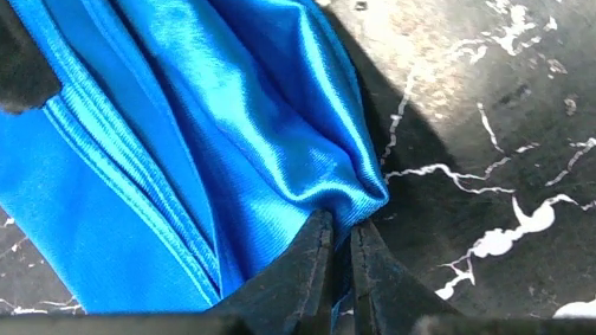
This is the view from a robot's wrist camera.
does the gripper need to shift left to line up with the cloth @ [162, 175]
yes
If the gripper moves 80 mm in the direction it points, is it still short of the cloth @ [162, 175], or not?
no
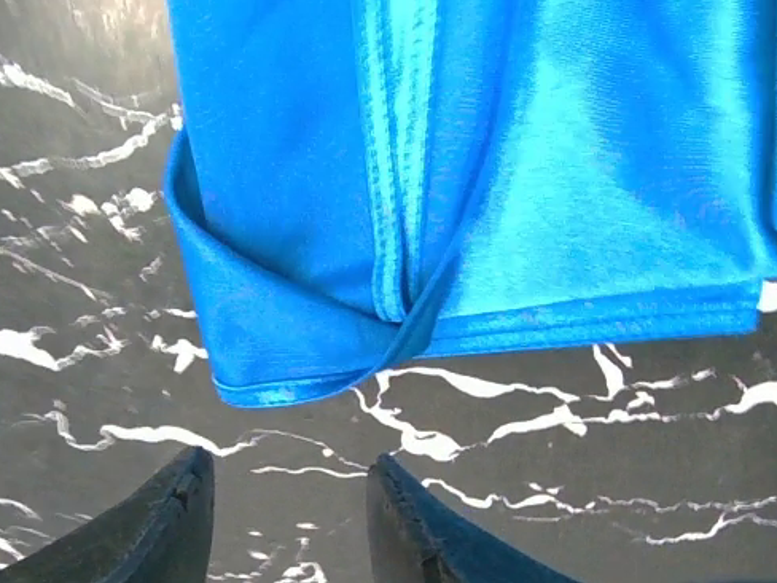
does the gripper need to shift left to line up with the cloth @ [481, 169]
no
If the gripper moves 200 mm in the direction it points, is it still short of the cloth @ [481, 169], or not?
no
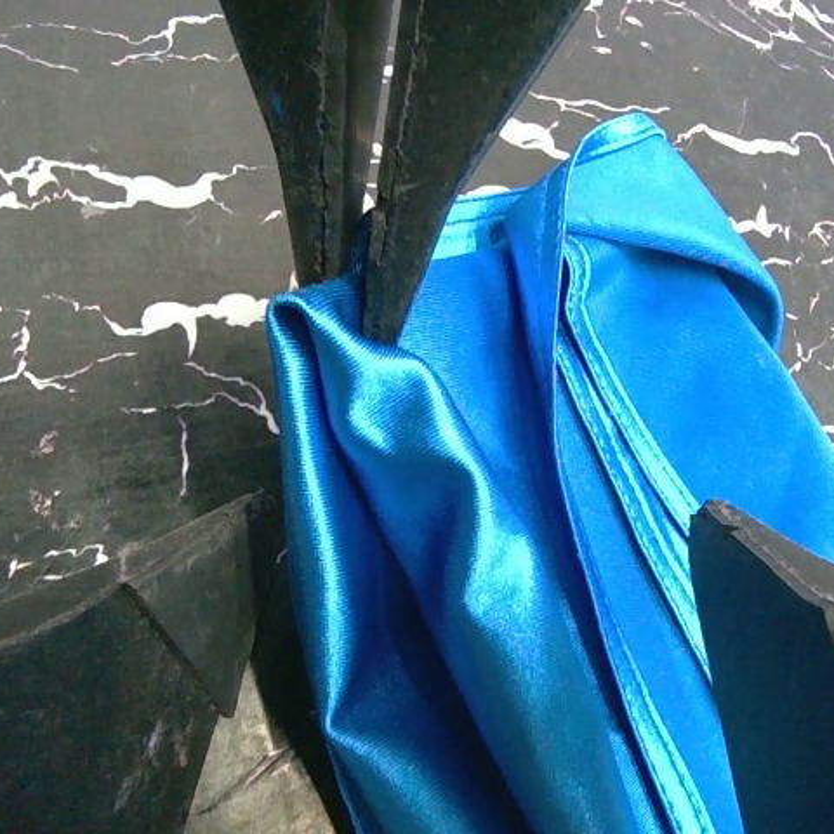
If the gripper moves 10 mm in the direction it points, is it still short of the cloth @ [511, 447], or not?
yes
